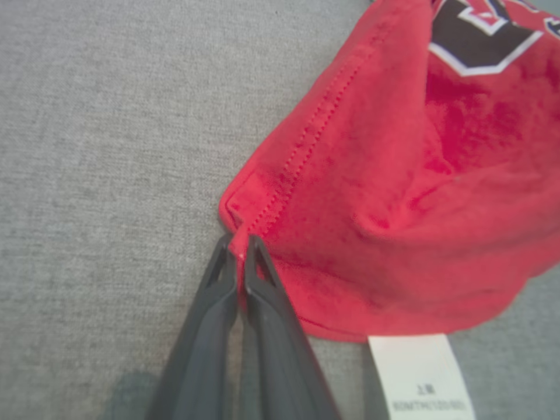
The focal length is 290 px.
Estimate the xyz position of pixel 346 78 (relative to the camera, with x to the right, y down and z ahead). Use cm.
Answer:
(2.3, -4.5, 10.4)

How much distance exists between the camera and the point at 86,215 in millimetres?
85

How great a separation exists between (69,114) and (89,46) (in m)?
0.04

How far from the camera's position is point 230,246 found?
9.2cm

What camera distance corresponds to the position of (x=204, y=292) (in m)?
0.07

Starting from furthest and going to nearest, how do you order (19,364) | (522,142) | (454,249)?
(522,142)
(454,249)
(19,364)

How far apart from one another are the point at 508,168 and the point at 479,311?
2.15 inches

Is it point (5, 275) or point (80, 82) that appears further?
point (80, 82)

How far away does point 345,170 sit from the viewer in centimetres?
9.6

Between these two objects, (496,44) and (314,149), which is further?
(496,44)

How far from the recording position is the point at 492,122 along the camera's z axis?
125 millimetres

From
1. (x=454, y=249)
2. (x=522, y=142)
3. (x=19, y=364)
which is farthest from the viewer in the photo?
(x=522, y=142)

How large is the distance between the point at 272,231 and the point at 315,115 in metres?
0.04

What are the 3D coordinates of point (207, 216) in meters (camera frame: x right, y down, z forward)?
(-0.025, 0.002, 0.099)

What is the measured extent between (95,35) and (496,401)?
0.730 ft

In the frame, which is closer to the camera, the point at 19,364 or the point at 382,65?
the point at 19,364

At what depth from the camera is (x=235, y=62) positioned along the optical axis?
14.2 cm

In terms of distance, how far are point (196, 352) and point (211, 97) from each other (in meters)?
0.10

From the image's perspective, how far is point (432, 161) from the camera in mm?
129

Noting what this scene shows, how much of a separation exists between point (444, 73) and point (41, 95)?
0.530 feet

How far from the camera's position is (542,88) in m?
0.12

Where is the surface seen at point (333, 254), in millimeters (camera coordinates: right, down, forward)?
(17, 15, 95)

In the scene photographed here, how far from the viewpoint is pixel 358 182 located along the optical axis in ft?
0.31
